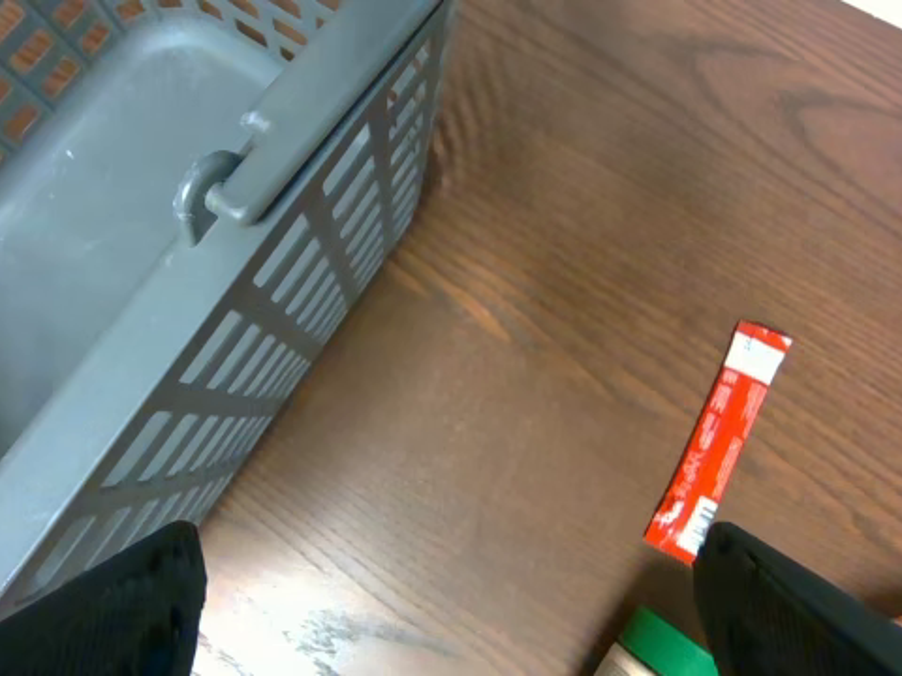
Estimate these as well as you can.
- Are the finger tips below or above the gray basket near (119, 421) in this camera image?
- The finger tips appear below the gray basket near (119, 421) in the camera image.
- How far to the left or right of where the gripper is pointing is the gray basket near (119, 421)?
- Maybe 7.0 cm to the left.
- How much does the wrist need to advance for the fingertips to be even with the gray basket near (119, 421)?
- Estimated 3.9 cm.
